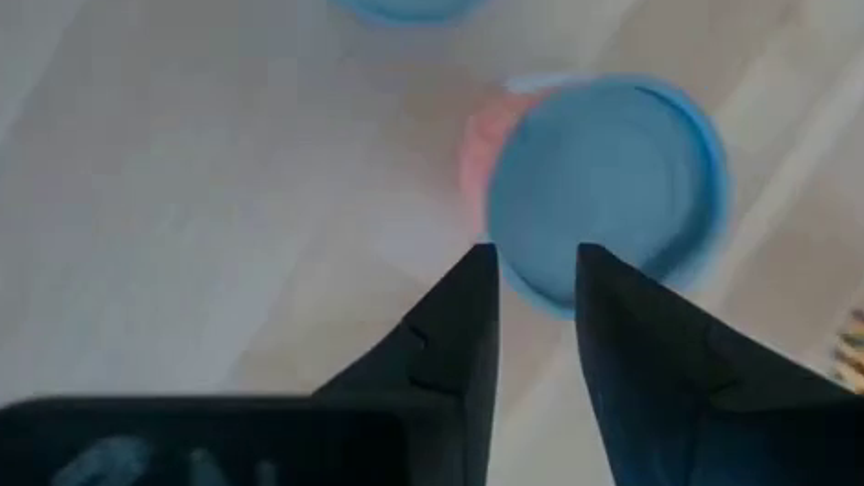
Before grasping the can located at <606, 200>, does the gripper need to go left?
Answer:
No.
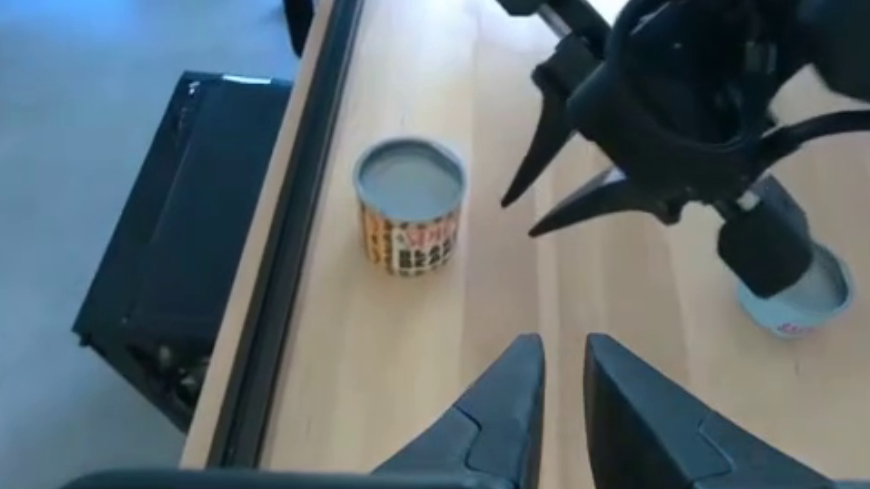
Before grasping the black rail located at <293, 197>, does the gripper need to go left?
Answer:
Yes.
